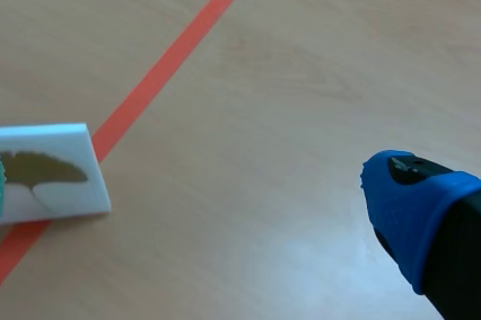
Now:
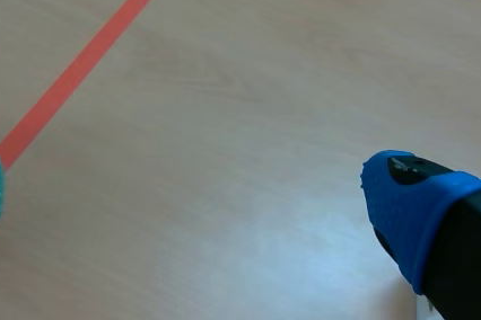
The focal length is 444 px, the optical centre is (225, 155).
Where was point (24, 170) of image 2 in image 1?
[117, 163]
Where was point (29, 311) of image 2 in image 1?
[123, 305]
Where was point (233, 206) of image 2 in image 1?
[328, 210]
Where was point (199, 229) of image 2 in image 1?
[293, 232]
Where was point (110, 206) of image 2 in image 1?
[201, 203]
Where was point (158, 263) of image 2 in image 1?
[251, 265]
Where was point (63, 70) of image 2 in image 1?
[155, 63]
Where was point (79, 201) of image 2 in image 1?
[171, 196]
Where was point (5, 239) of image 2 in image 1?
[99, 231]
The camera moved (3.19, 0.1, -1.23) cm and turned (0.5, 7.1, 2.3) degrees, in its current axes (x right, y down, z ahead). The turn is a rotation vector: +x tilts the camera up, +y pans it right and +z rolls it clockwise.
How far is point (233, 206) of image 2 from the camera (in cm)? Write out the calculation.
Same point in image 1: (328, 210)
Lens distortion: small
With the camera's turn undone = (328, 210) rotated by (-0.5, -7.1, -2.3) degrees = (274, 210)
Shift in x = 274 - 233 = 41 px
Pixels from centre = 274 - 225 = 49 px
Depth = (focal length * move right - pixels from centre * move ahead) / shift = (444 * 3.19 - 49 * (-1.23)) / 41 = (1416.36 - (-60.27)) / 41 = 1476.63 / 41 = 36.0 cm
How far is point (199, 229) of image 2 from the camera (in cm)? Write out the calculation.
Same point in image 1: (293, 232)
Lens distortion: small
With the camera's turn undone = (293, 232) rotated by (-0.5, -7.1, -2.3) degrees = (241, 233)
Shift in x = 241 - 199 = 42 px
Pixels from centre = 241 - 225 = 16 px
Depth = (focal length * move right - pixels from centre * move ahead) / shift = (444 * 3.19 - 16 * (-1.23)) / 42 = (1416.36 - (-19.68)) / 42 = 1436.04 / 42 = 34.2 cm
